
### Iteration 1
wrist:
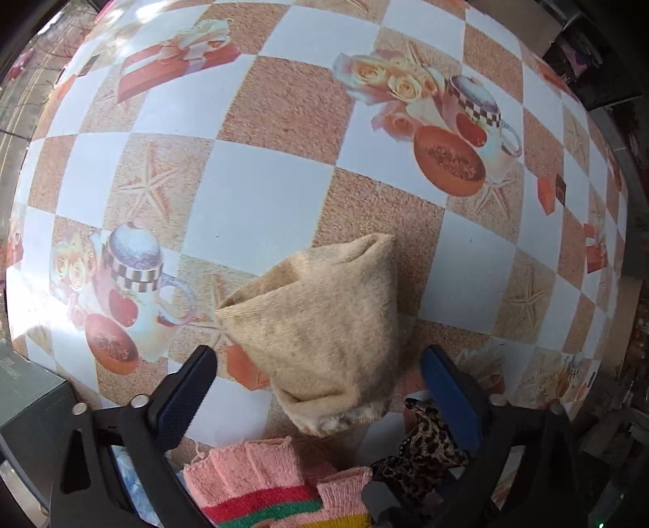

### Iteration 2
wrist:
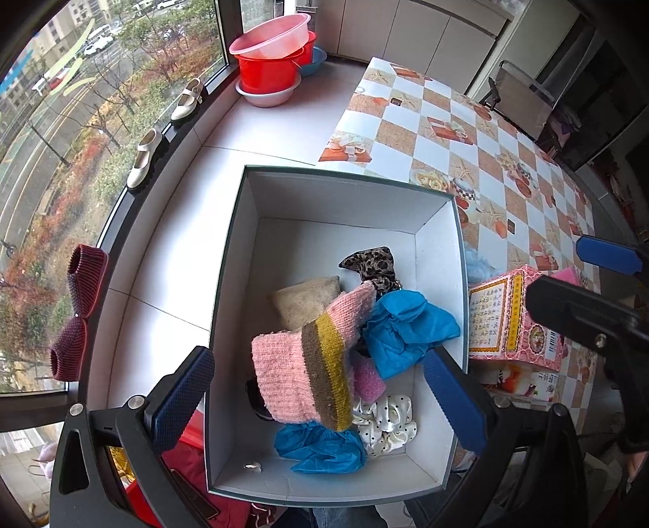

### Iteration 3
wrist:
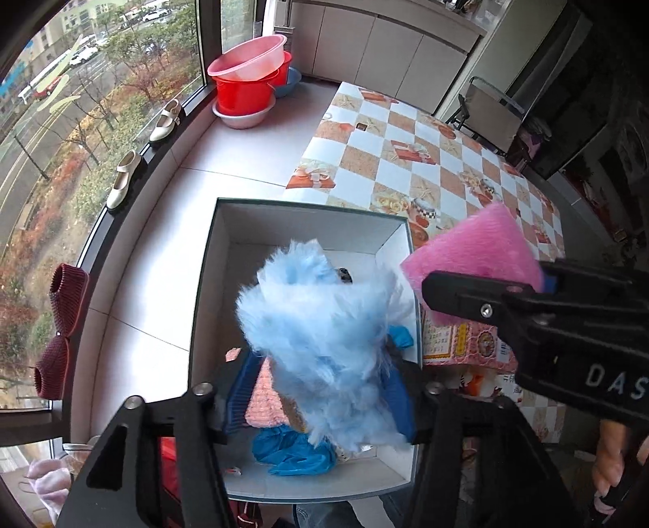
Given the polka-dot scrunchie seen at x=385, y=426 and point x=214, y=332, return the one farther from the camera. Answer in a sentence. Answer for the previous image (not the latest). Between point x=214, y=332 and the polka-dot scrunchie seen at x=385, y=426, the one that lies farther from the camera is the polka-dot scrunchie seen at x=385, y=426.
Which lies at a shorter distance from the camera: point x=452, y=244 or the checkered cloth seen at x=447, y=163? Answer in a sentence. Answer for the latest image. Looking at point x=452, y=244 and the checkered cloth seen at x=447, y=163, what sits nearer the lens is point x=452, y=244.
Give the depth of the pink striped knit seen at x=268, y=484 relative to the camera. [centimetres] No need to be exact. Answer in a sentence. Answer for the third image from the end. The camera depth at the pink striped knit seen at x=268, y=484 is 10 centimeters.
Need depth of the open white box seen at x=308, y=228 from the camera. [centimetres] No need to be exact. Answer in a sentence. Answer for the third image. The camera depth at the open white box seen at x=308, y=228 is 28 centimeters.
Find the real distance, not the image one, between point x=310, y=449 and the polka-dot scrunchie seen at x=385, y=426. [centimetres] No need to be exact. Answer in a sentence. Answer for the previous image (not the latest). The estimated distance from the polka-dot scrunchie seen at x=385, y=426 to point x=310, y=449 is 7 centimeters.
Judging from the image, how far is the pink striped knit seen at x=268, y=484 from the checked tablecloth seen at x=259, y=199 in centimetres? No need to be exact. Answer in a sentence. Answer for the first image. The Euclidean distance from the pink striped knit seen at x=268, y=484 to the checked tablecloth seen at x=259, y=199 measures 15 centimeters.
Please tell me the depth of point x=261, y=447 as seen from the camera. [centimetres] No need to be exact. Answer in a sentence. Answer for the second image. Measured from the camera, point x=261, y=447 is 22 centimeters away.
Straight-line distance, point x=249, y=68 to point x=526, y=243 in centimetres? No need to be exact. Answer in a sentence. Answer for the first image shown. Point x=526, y=243 lies at a distance from point x=249, y=68 of about 21 centimeters.
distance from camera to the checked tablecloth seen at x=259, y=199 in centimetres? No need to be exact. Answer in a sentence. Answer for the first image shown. The z-distance from the camera to the checked tablecloth seen at x=259, y=199 is 11 centimeters.
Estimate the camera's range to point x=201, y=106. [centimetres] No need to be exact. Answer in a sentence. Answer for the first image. Point x=201, y=106 has a depth from the camera of 10 centimeters.
